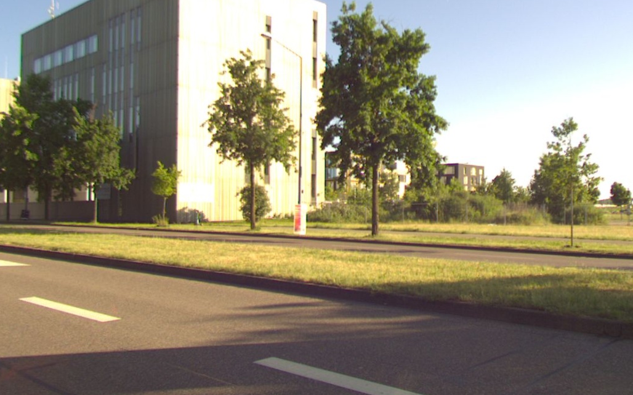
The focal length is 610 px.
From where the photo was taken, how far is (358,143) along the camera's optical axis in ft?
88.1

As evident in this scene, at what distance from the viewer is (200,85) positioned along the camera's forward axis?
57307mm

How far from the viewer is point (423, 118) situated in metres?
29.1

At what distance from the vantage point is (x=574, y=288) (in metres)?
8.11

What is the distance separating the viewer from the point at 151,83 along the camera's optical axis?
59.2 meters

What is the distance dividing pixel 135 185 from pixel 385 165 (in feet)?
120

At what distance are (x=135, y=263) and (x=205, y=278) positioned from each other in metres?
2.97

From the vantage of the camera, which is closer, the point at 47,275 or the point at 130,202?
the point at 47,275

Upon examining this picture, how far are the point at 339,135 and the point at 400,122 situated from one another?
10.6ft

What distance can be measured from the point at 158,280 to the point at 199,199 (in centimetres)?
4546

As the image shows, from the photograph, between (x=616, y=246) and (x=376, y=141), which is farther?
(x=376, y=141)

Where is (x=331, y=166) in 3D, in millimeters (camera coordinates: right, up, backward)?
(873, 1650, -33153)

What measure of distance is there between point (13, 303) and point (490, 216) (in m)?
56.9

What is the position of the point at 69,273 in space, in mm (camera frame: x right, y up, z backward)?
(-5237, -1576, -13795)

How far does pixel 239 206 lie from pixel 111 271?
46.1 metres

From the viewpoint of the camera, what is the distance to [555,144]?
73.1 ft

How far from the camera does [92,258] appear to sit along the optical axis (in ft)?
51.1

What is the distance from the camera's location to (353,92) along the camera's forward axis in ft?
93.3

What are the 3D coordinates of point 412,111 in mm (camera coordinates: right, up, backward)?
(4704, 4073, -29321)

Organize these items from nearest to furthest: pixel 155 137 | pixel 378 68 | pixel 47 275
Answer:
pixel 47 275 < pixel 378 68 < pixel 155 137

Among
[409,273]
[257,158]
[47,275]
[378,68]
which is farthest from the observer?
[257,158]

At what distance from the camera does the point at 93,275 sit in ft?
43.8

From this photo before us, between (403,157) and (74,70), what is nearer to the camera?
(403,157)
